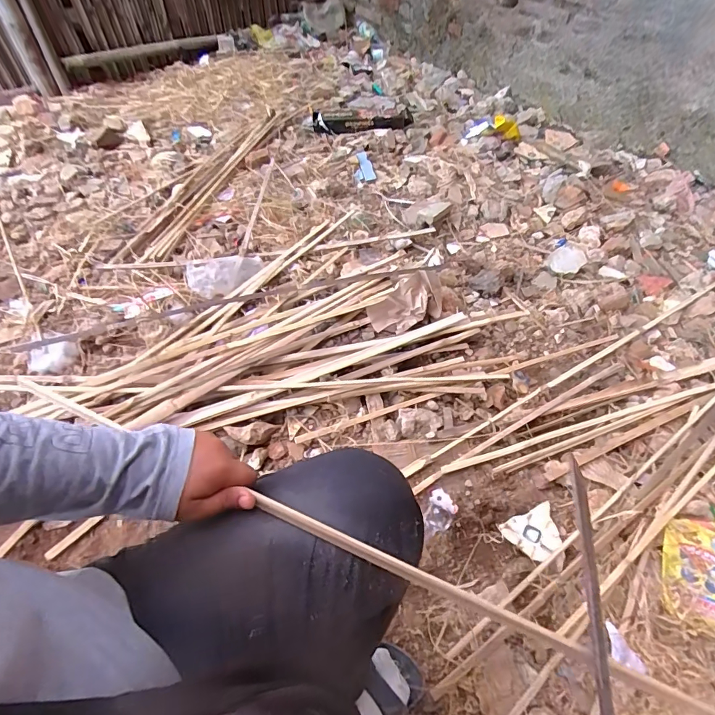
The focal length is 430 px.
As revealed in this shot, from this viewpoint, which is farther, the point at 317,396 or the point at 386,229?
the point at 386,229

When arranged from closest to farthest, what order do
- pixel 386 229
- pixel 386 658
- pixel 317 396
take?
pixel 386 658 → pixel 317 396 → pixel 386 229

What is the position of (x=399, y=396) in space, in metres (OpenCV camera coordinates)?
(0.091, 0.084, 0.922)

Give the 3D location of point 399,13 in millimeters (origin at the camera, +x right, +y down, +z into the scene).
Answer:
(216, -1759, 2203)

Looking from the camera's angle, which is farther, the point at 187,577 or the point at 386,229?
the point at 386,229

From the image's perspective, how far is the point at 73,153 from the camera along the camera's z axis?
1548 millimetres

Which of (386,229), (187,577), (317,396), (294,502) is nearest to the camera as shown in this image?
(187,577)

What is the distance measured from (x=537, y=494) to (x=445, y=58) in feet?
6.683

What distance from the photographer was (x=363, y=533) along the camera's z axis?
1.374 feet

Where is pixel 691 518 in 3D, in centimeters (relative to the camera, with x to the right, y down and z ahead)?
(59.3, 28.6, 76.5)

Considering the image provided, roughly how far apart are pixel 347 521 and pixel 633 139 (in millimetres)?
1859

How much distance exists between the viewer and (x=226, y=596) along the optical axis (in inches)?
15.18

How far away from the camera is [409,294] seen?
3.307 ft

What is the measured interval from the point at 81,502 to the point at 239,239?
971 millimetres

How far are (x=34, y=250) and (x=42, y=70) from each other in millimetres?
1098

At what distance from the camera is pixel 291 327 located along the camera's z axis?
3.176 ft

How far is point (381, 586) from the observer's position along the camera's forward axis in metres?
0.414

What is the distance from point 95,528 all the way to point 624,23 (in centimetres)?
212.2

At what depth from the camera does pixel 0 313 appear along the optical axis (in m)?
1.032

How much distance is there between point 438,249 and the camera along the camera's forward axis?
1238 mm

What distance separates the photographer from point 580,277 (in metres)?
1.190

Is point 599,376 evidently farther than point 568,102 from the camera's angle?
No

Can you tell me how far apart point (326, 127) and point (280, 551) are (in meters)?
1.693
